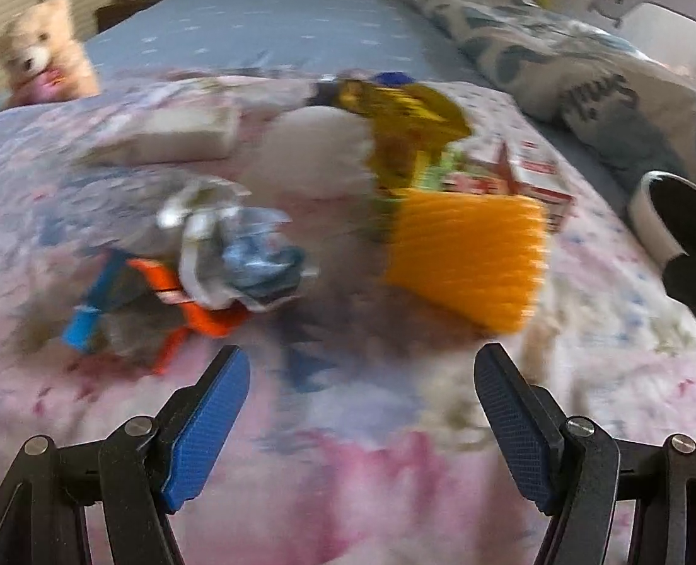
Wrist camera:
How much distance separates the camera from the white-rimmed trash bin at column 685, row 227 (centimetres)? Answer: Around 33.2 cm.
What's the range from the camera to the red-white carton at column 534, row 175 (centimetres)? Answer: Close to 25.2 cm.
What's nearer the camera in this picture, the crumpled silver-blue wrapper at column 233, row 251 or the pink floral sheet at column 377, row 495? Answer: It's the pink floral sheet.
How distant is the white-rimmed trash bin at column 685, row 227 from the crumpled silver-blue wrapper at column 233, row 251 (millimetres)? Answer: roughly 486 mm
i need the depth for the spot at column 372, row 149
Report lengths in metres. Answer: Somewhere near 0.230 m.
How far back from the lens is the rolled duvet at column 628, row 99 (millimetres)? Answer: It's roughly 408 mm from the lens.
